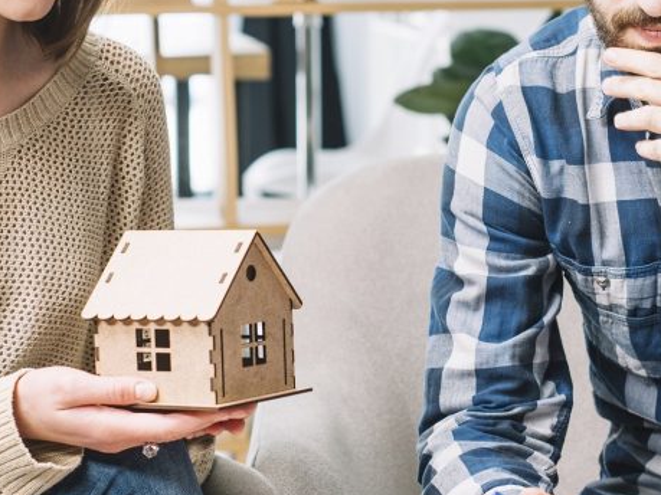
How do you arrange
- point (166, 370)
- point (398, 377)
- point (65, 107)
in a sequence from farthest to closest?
point (398, 377) → point (65, 107) → point (166, 370)

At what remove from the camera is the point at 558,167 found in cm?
147

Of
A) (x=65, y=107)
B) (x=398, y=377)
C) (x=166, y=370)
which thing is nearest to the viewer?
(x=166, y=370)

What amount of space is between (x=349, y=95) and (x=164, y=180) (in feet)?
12.7

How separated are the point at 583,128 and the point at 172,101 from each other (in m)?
4.07

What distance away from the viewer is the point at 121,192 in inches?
59.0

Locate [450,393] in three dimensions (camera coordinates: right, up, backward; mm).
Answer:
(110, -134, -1461)

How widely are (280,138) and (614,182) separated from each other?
3.68m

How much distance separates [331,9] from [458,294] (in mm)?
1566

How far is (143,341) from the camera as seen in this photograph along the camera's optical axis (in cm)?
121

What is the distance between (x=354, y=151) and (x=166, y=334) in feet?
12.2

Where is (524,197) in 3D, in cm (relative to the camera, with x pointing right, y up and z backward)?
(18, 5, -148)

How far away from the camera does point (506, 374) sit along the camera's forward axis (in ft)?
4.75

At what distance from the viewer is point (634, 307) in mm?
1458

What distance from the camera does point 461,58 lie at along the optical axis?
2.86 meters

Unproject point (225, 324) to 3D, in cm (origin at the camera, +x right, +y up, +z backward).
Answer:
(-8, -6, -118)

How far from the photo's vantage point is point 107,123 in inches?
58.5

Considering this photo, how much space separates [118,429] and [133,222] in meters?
0.32

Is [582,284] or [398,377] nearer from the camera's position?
[582,284]

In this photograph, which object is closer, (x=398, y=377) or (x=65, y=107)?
(x=65, y=107)

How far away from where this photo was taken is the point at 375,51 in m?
5.09

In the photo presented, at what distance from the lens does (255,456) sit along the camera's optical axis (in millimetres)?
1574
